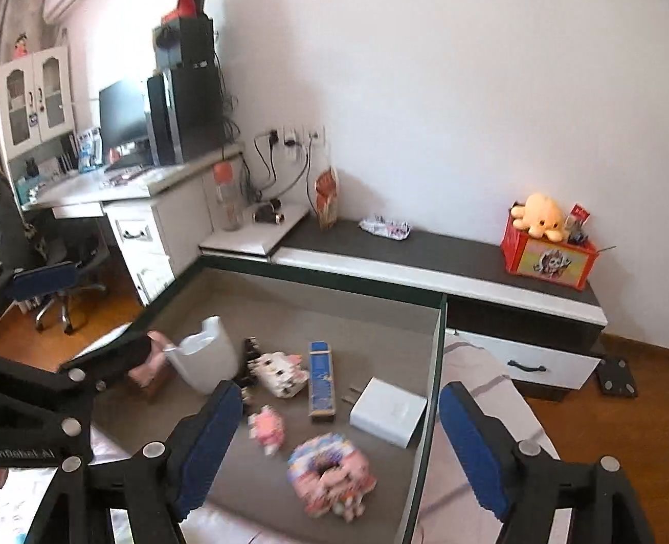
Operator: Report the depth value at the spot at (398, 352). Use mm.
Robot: Approx. 295 millimetres
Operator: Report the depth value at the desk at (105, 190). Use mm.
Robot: Approx. 910 millimetres
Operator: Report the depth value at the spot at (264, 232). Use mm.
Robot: Approx. 1140 millimetres
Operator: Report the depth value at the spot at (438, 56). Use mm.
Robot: Approx. 854 millimetres
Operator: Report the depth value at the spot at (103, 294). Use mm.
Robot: Approx. 1596 millimetres
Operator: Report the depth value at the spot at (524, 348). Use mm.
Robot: Approx. 885 millimetres
